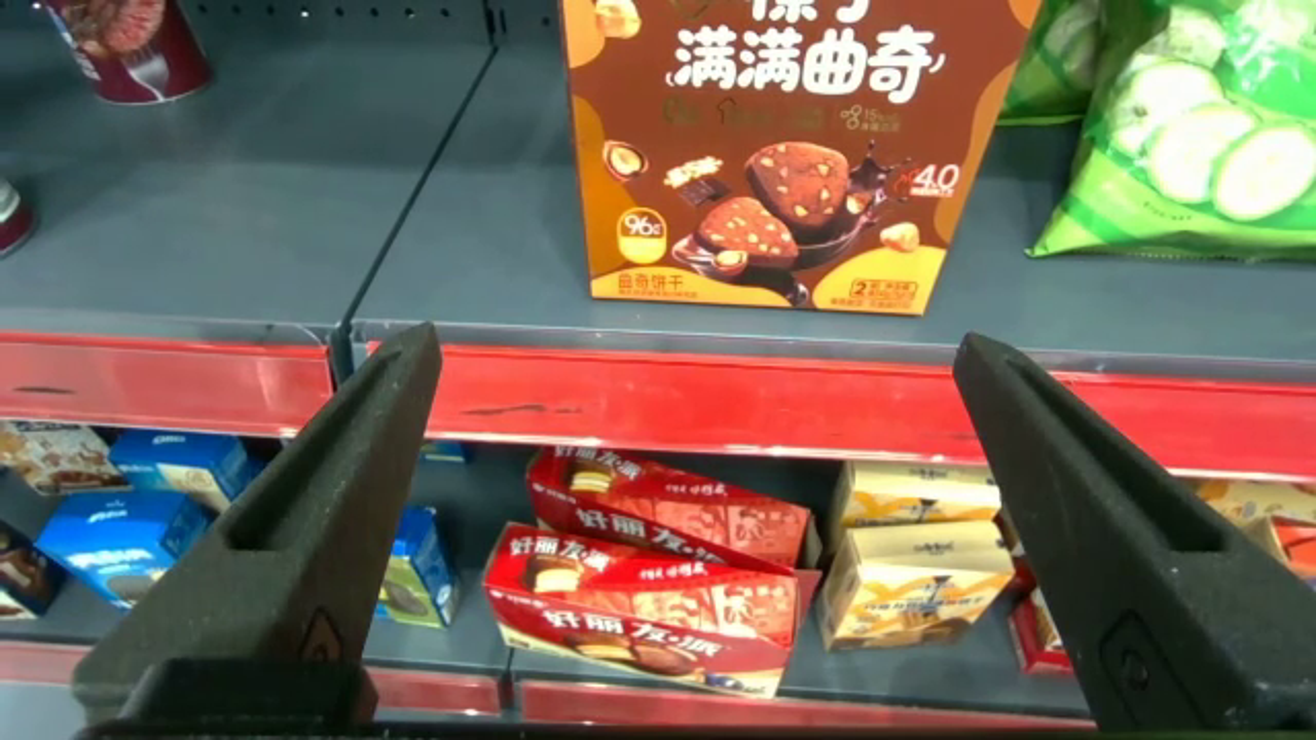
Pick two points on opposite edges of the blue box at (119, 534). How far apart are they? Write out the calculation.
Real size ≈ 10.3 cm
Edges: (84, 582), (152, 491)
Apparent size = √((152 − 84)² + (582 − 491)²) = 114 px
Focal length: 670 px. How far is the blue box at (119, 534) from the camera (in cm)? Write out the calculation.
Depth = focal length × real size ÷ apparent size = 670 × 10.3 ÷ 114 = 60.5 cm
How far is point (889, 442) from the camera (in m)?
0.293
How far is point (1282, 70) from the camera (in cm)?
26.2
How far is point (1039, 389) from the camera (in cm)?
10.6
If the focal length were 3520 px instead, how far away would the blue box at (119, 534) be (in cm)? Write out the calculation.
Depth = focal length × real size ÷ apparent size = 3520 × 10.3 ÷ 114 = 318.0 cm
